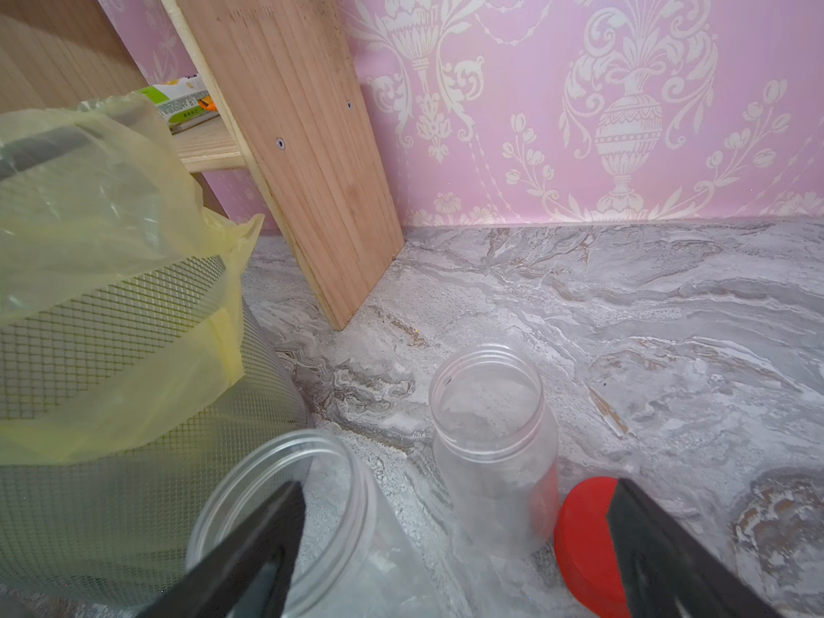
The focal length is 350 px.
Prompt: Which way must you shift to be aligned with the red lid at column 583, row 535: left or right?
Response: Right

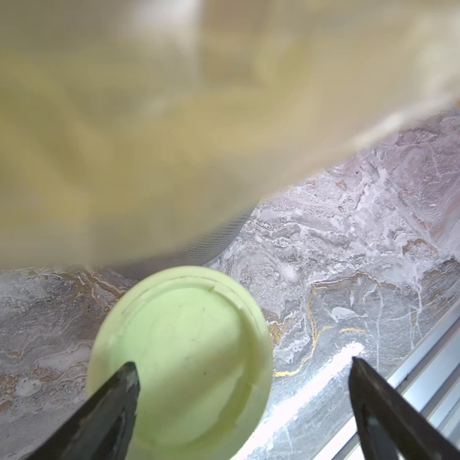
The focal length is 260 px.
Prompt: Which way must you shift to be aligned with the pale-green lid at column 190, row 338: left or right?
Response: Left

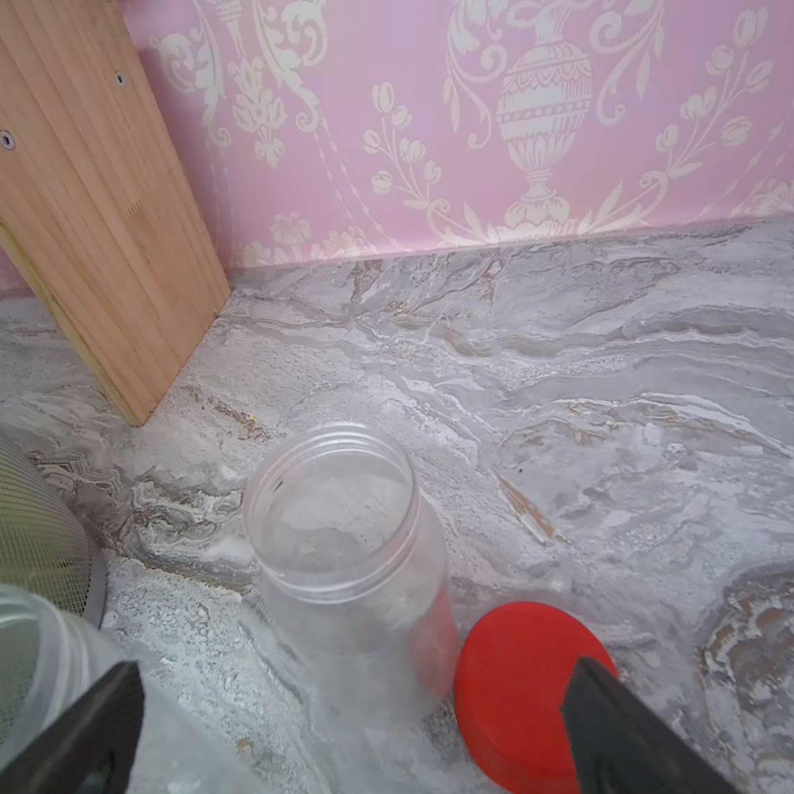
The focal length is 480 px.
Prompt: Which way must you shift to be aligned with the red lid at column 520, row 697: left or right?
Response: Right

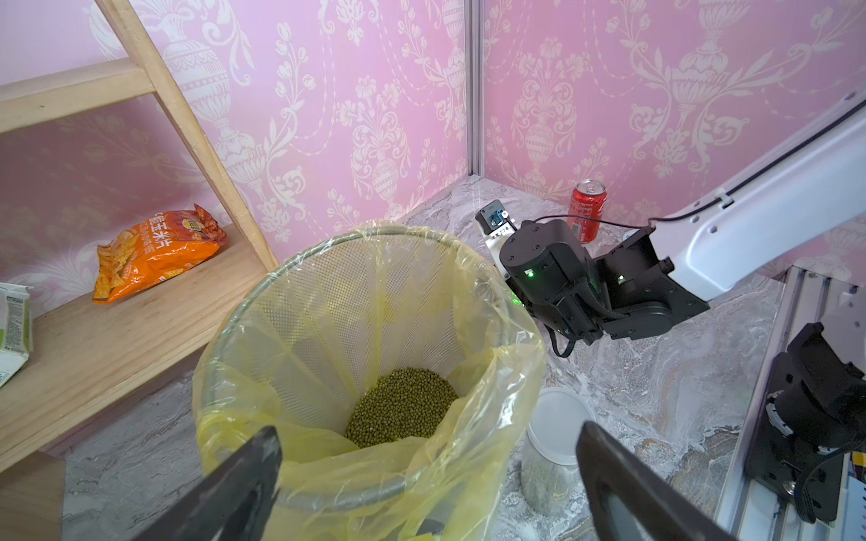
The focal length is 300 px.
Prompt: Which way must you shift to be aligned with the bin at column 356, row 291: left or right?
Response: Left

